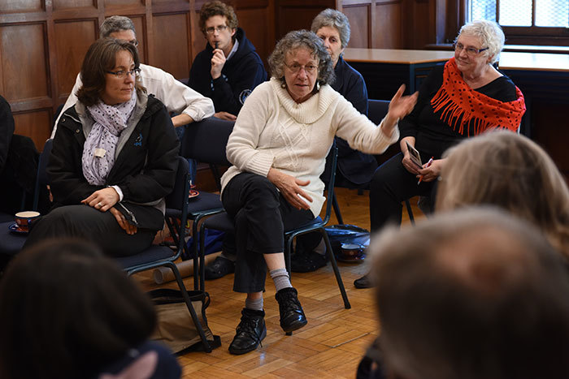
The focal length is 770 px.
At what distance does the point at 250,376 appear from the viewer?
9.39ft

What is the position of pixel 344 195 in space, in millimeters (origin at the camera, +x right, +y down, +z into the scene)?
(442, 42, 5695)

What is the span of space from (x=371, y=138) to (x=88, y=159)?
1.18 m

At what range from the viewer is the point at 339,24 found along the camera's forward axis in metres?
4.43

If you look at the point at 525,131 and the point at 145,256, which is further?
the point at 525,131

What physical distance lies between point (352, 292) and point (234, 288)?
2.54ft

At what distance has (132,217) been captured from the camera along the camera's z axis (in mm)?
2930

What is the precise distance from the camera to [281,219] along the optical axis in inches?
127

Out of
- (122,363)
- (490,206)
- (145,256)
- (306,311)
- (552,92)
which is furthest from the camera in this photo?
(552,92)

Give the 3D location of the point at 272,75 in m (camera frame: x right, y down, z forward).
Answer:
(-0.05, -0.52, 3.53)

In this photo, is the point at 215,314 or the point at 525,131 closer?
the point at 215,314

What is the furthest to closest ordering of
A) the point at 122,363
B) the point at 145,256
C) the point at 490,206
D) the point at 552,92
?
the point at 552,92, the point at 145,256, the point at 490,206, the point at 122,363

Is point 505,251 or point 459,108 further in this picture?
point 459,108

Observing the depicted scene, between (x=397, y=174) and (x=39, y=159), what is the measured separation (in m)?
1.67

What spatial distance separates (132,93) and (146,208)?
49 cm

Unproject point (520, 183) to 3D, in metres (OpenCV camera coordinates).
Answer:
(0.40, -0.01, 1.29)

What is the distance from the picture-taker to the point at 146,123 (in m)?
3.12

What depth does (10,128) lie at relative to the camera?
3.75 metres

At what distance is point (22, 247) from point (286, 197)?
1092 millimetres

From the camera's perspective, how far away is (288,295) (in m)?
3.20

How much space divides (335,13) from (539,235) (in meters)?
3.82

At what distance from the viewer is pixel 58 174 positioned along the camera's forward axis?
305cm

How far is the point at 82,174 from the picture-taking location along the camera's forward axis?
3.11 meters
